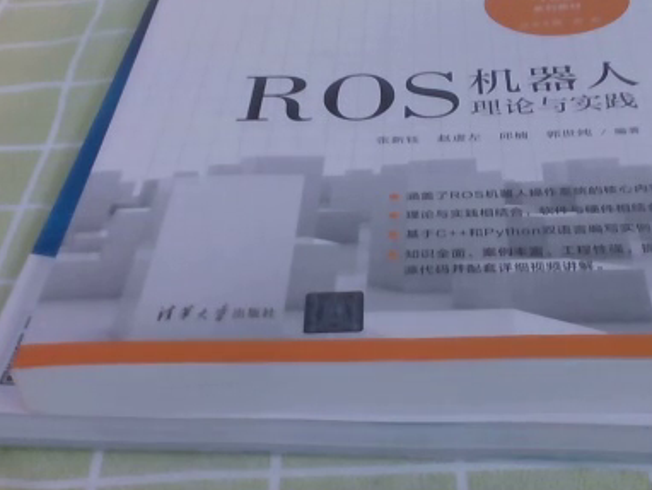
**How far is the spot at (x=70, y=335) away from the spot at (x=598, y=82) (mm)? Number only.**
180

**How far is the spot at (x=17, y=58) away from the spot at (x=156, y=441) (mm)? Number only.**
237

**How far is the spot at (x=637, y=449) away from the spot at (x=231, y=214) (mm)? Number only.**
130

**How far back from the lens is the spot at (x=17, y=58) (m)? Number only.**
0.457

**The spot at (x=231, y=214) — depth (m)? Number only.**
0.305

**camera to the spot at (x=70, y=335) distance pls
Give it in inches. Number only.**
11.0

